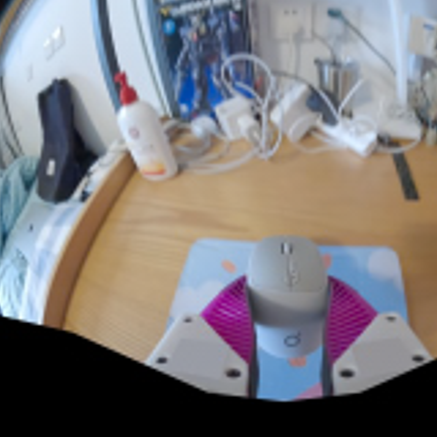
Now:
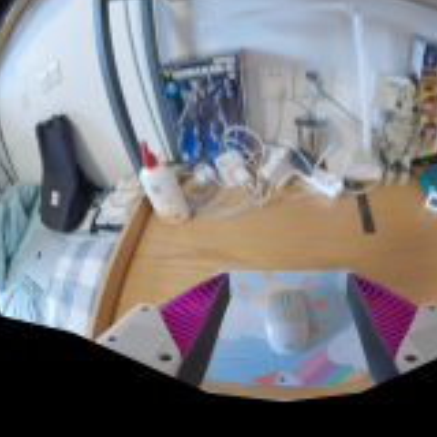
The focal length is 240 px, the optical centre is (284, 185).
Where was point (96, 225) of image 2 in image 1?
[86, 192]
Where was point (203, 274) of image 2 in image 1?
[181, 245]
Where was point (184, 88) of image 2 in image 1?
[183, 25]
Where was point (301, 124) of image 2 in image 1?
[322, 63]
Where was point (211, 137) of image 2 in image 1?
[213, 82]
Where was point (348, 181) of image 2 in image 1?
[381, 136]
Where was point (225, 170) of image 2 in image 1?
[225, 118]
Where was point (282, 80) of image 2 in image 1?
[299, 18]
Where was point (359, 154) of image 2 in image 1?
[393, 107]
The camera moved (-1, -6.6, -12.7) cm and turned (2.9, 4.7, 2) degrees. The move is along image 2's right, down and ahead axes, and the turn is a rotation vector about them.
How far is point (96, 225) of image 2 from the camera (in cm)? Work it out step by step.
Same point in image 1: (86, 192)
Lens distortion: too large to triangulate
Estimated depth ≈ 61.2 cm
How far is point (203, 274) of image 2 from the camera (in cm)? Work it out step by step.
Same point in image 1: (181, 245)
Lens distortion: too large to triangulate
Estimated depth ≈ 40.4 cm
